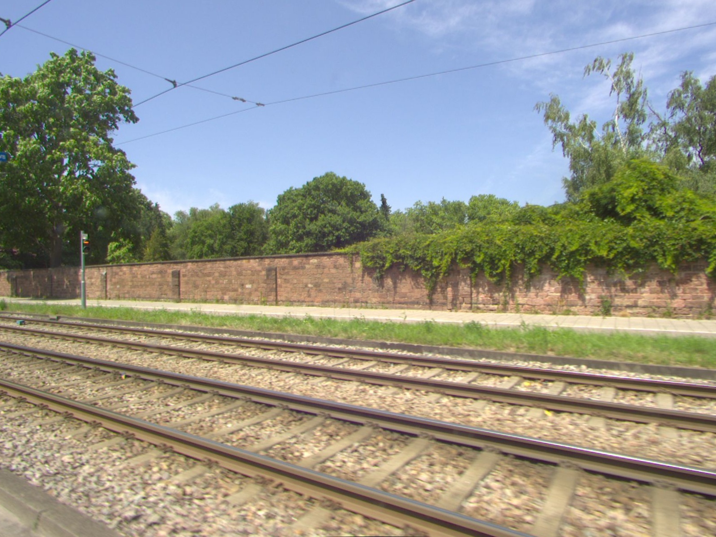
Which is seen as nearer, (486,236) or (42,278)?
(486,236)

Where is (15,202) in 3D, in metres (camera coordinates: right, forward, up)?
(-20.88, 27.67, 3.88)

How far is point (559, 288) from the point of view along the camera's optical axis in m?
12.8

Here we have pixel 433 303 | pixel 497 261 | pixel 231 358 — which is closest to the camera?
pixel 231 358

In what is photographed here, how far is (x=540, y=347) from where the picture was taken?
300 inches

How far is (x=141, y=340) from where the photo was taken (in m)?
11.4

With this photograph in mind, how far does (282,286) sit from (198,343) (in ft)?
26.6

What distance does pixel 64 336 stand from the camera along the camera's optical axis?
12.0 metres

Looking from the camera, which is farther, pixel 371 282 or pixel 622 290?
pixel 371 282

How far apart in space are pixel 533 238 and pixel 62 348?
1252 centimetres

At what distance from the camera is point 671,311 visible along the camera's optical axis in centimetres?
1131

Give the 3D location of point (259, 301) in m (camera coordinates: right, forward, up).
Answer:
(-4.35, 19.74, -1.41)

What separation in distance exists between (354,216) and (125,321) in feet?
172

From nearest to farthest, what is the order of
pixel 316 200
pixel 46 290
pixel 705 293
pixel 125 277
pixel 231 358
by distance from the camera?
pixel 231 358, pixel 705 293, pixel 125 277, pixel 46 290, pixel 316 200

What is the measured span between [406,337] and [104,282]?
24660 millimetres

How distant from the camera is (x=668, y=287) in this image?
11.4m

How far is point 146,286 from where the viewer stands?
2494cm

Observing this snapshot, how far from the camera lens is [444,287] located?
14539mm

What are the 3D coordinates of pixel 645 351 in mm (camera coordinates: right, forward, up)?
(4545, 6747, -1253)

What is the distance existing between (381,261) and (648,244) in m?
8.18

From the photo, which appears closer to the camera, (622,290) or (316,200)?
(622,290)

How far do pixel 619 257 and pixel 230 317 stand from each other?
1115 centimetres

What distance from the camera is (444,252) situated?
14110 mm
